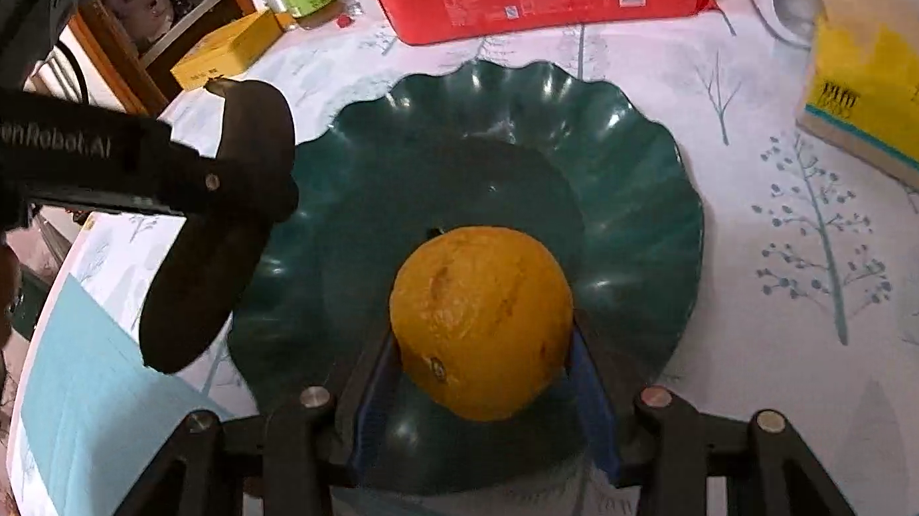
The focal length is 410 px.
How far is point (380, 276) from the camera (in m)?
0.19
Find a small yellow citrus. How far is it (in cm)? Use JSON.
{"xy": [480, 302], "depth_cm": 9.5}
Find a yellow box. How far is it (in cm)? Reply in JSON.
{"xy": [236, 45], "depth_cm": 42.9}
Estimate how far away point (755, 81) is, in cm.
22.5
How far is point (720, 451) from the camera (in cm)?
6.1
